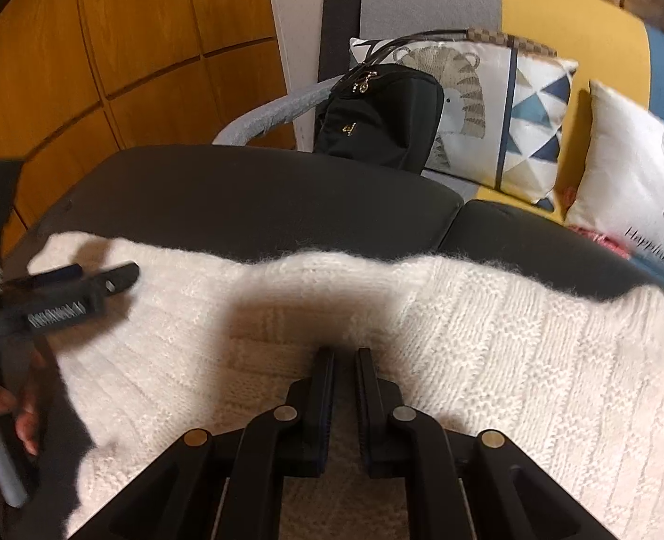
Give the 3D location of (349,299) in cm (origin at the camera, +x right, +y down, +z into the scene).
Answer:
(0.7, 1.2, 11.9)

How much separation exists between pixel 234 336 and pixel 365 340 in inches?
2.23

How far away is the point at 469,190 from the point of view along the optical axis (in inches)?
19.77

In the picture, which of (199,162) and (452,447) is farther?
(199,162)

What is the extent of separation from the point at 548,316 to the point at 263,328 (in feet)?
0.409

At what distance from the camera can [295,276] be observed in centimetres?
13.1

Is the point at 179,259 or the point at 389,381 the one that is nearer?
the point at 389,381

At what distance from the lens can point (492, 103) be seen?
0.394m

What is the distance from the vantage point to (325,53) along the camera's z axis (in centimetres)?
69.4

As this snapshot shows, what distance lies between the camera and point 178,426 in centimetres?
9.2

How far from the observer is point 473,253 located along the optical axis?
0.159 m

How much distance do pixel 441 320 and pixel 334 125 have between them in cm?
54.5

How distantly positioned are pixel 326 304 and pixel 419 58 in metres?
0.568

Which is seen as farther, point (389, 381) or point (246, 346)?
point (246, 346)

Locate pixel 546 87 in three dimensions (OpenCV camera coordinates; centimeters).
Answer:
(36.6, -32.4, 32.3)

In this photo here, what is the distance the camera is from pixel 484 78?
380mm

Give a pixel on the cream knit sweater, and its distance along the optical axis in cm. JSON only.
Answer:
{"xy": [444, 328], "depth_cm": 10.8}

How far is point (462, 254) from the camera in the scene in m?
0.162
